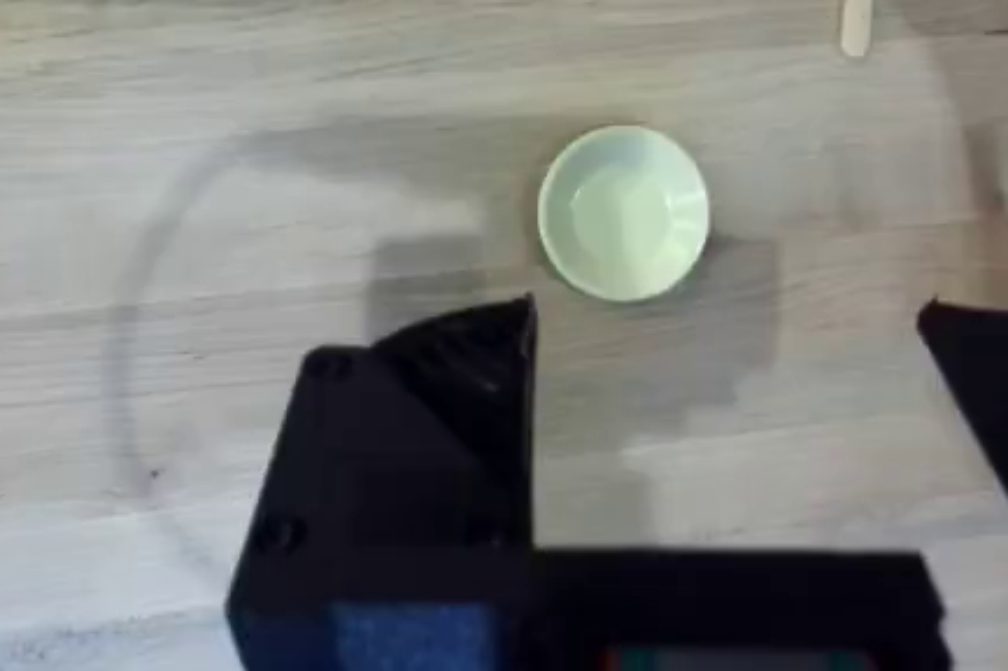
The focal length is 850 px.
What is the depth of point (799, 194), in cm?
40.8
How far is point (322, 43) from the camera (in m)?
0.38
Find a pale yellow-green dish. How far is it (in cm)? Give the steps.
Location: (622, 201)
Opposite edges: (623, 126), (623, 301)
Size in pixels = 301 - 126 = 175 px
Physical size: about 8.0 cm
Depth = focal length * physical size / size in pixels = 850 * 8.0 / 175 = 38.9 cm
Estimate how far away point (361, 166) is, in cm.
38.2
